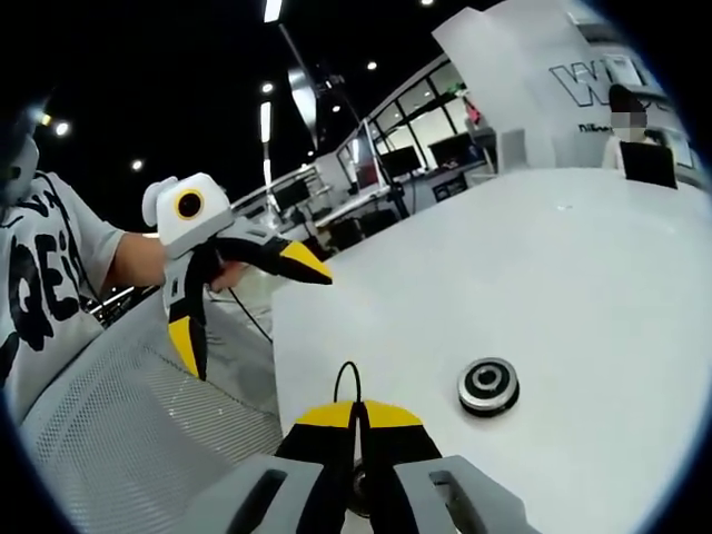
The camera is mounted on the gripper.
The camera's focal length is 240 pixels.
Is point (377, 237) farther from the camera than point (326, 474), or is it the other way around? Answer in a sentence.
I'd go with point (377, 237).

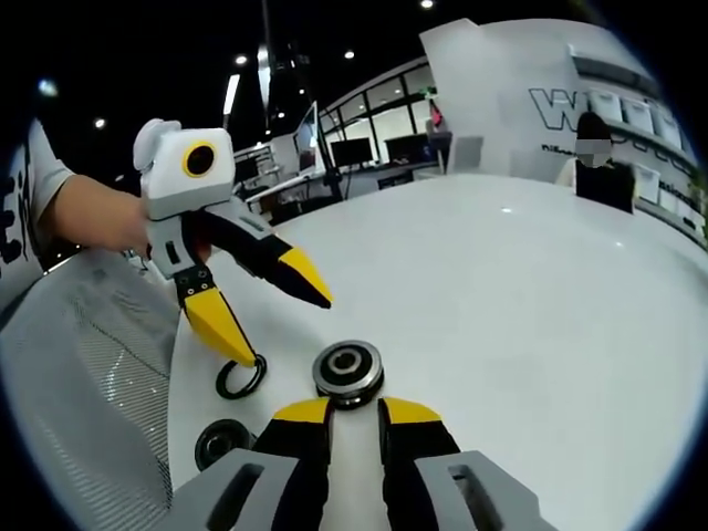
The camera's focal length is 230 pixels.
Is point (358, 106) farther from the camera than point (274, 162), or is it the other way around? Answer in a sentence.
I'd go with point (274, 162).

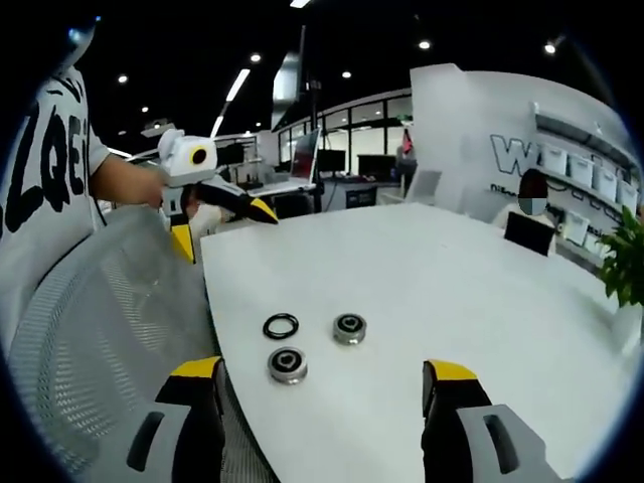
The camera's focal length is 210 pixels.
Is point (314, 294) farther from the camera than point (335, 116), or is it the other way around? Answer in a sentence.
I'd go with point (335, 116).

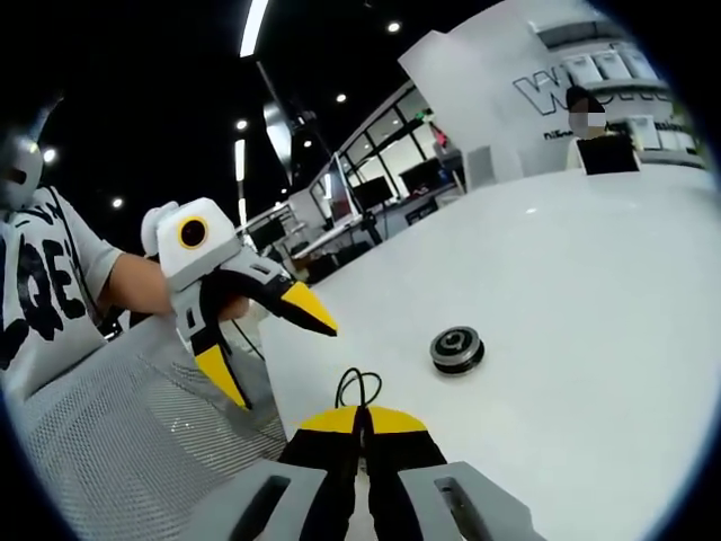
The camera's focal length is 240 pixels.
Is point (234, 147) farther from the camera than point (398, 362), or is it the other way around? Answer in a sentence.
I'd go with point (234, 147).

